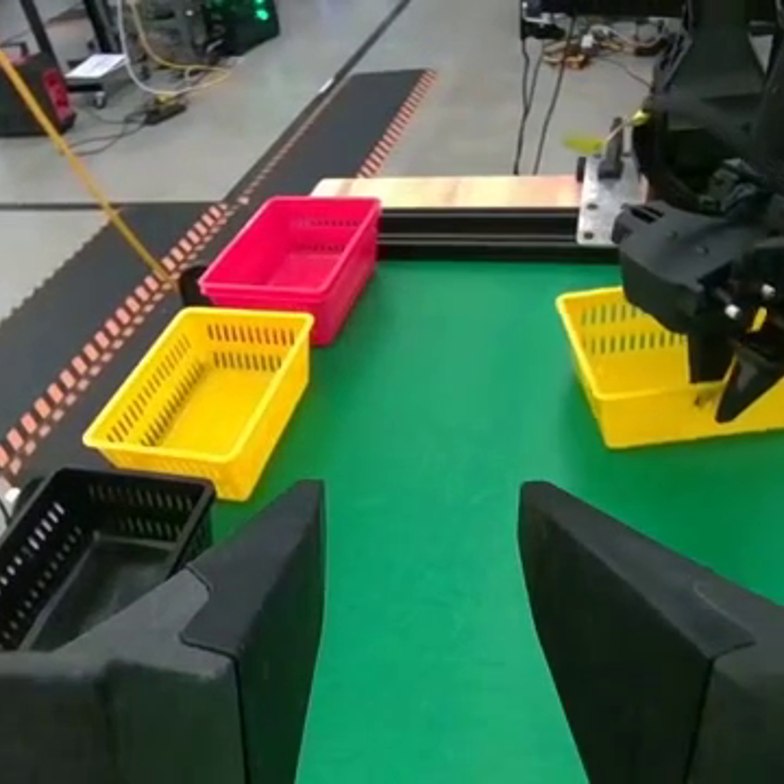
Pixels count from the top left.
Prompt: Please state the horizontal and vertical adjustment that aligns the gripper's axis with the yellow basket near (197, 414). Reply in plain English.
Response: Move the gripper 13.1 cm left and 13.9 cm down.

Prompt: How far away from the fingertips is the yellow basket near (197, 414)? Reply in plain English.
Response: I'd put it at 44.6 cm.

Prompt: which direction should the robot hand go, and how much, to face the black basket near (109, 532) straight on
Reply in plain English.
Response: Translate 17.0 cm left and 18.2 cm down.

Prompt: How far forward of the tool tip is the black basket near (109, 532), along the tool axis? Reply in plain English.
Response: The black basket near (109, 532): 30.3 cm.

